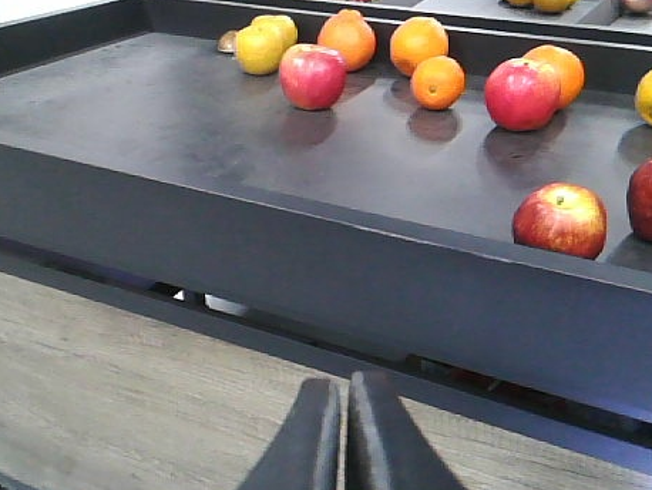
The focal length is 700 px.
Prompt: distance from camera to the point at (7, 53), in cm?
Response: about 112.0 cm

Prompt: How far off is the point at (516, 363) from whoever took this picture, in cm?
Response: about 53.5 cm

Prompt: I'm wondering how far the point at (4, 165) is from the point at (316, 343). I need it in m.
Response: about 0.350 m

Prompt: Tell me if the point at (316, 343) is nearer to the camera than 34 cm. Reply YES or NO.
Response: NO

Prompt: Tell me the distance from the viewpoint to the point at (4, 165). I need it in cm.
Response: about 69.6 cm

